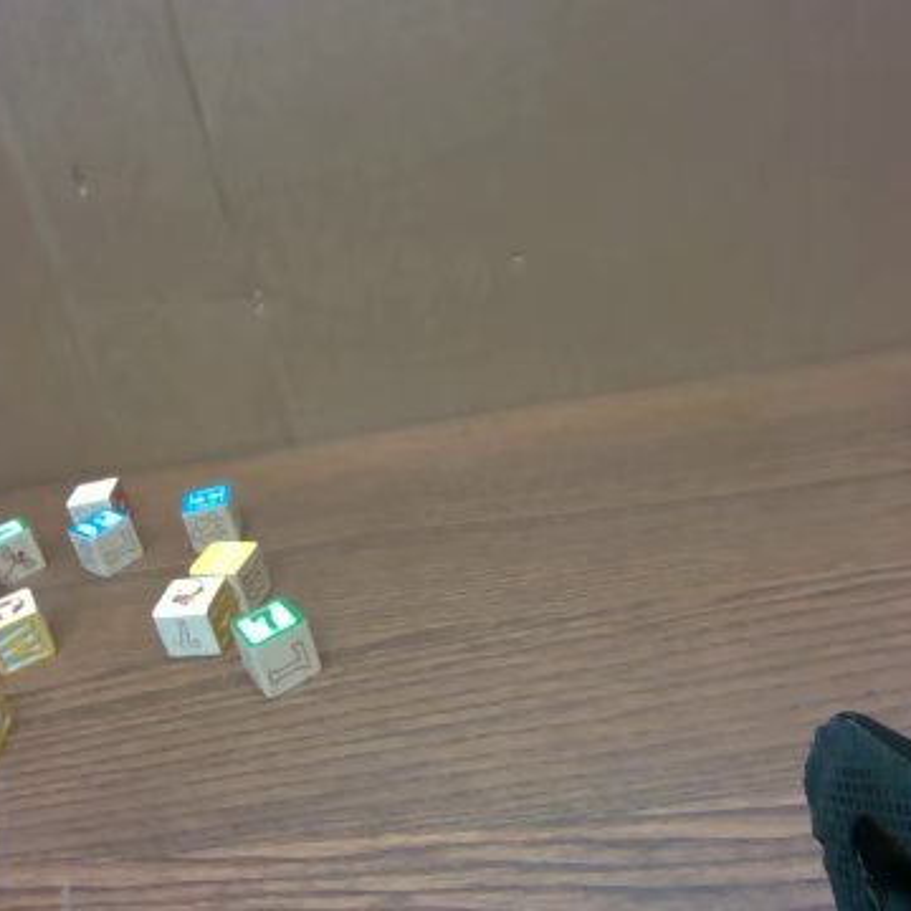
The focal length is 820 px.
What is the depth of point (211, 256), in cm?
59.6
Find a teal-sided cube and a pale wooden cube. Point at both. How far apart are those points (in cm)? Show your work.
Teal-sided cube: pixel (269, 631), depth ≈ 38.3 cm
Pale wooden cube: pixel (198, 608), depth ≈ 41.5 cm
Offset across the image ≈ 4.2 cm
Depth offset = 41.5 - 38.3 = 3.2 cm
Straight-line distance = sqrt(offset across the image^2 + depth offset^2) = sqrt(4.2^2 + 3.2^2) = 5.3 cm
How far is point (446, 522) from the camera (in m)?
0.502
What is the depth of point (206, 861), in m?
0.311
